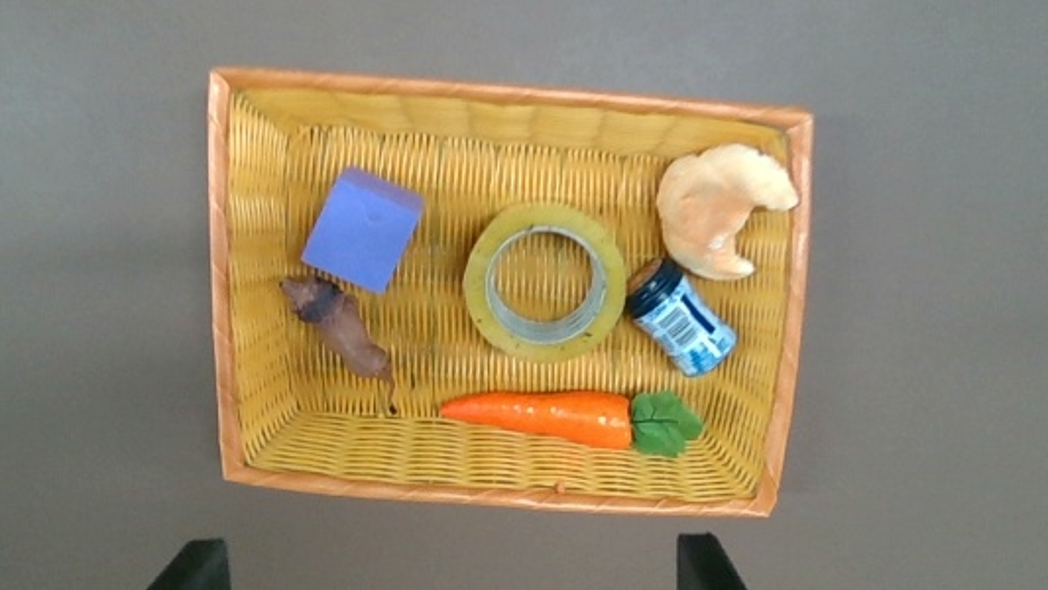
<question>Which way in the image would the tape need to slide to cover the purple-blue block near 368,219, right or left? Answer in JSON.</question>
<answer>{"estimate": "left"}</answer>
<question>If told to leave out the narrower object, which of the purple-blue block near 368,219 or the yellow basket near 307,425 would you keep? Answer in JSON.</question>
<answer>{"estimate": "the yellow basket"}</answer>
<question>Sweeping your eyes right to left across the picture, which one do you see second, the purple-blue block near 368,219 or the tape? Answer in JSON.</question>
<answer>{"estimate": "the purple-blue block"}</answer>
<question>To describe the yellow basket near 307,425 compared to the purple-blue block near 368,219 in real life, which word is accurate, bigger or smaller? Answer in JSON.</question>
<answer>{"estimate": "bigger"}</answer>
